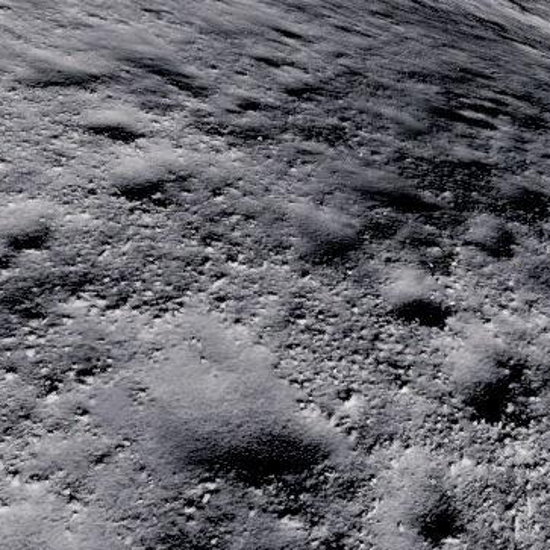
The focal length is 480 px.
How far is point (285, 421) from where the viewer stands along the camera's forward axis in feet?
13.1

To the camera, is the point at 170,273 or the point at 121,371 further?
the point at 170,273

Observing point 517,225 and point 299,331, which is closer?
point 299,331

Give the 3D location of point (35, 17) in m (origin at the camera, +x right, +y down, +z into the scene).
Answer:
(-3.59, -3.87, 6.86)

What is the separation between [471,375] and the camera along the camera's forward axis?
4869 millimetres

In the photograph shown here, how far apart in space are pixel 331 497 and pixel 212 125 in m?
4.85

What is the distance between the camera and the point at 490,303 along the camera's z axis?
5.62 meters

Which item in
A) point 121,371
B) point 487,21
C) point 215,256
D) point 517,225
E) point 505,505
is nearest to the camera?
point 121,371

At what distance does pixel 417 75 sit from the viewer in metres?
10.9

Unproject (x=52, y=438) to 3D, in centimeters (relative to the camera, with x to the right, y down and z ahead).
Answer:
(-153, 111, 335)

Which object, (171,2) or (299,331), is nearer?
(299,331)

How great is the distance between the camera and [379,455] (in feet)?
13.3

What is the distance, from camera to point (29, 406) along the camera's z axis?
3.43 metres

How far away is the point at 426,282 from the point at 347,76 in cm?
571

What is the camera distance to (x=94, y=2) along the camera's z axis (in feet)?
25.9

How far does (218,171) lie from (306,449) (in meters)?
3.45

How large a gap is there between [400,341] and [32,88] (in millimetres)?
5205

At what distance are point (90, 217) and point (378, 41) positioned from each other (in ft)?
32.8

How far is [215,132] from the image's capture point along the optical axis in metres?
6.46

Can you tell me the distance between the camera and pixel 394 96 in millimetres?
9486

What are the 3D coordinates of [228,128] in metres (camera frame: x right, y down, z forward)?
(-0.67, -2.08, 6.64)

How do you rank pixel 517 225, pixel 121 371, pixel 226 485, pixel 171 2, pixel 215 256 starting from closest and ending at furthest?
pixel 226 485
pixel 121 371
pixel 215 256
pixel 517 225
pixel 171 2

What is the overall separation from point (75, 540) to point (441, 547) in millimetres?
2556
